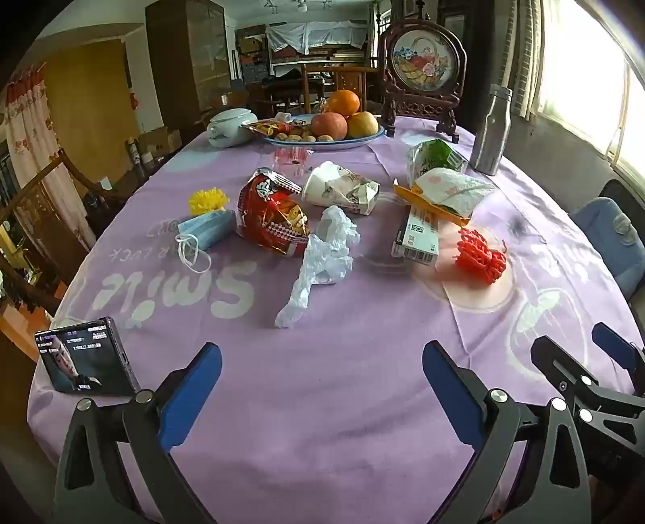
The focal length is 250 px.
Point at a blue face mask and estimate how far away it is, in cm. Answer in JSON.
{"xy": [205, 232], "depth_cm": 25.8}
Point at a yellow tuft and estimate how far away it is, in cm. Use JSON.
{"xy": [208, 199], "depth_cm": 27.8}
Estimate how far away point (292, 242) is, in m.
0.23
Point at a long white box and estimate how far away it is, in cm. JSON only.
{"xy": [417, 236], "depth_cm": 23.3}
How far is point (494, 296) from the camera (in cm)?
21.7
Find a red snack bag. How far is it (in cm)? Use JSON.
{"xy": [272, 213], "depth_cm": 23.5}
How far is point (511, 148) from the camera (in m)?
1.07
